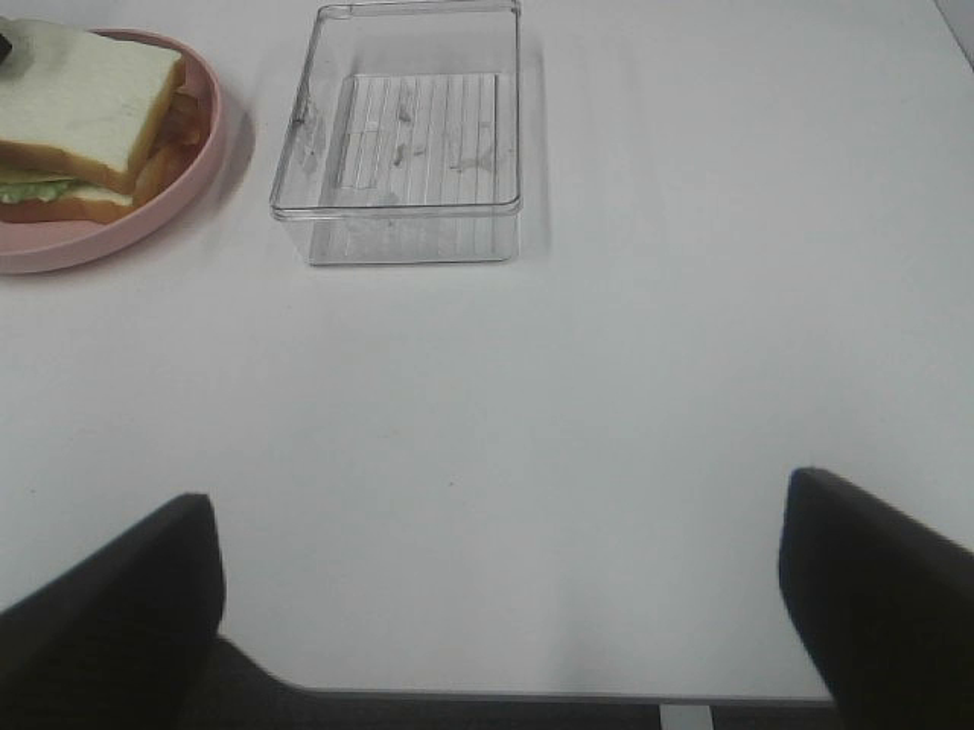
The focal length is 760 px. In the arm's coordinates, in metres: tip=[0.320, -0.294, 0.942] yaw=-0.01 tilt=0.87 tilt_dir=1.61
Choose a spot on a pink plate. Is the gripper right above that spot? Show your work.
Pink plate: pixel (32, 247)
Spot straight below the gripper: (503, 670)
Gap right in the image ≈ -0.270 m
Gap up in the image ≈ 0.230 m
Image right, in the arm's axes = (cos(yaw), sin(yaw)) = (cos(-0.01), sin(-0.01)) = (1.000, -0.010)
Image up, in the arm's axes = (-sin(yaw), cos(yaw)) = (0.010, 1.000)
Move = gap right × image right + gap up × image up = -0.270 × (1.000, -0.010) + 0.230 × (0.010, 1.000) = (-0.268, 0.233) m
Target = tip + move = (0.320, -0.294) + (-0.268, 0.233) = (0.052, -0.061) m
Distance to move = √((-0.268)² + 0.233²) = 0.355 m
Lined up (within 0.02 m)? 0.355 ≥ 0.02, so no
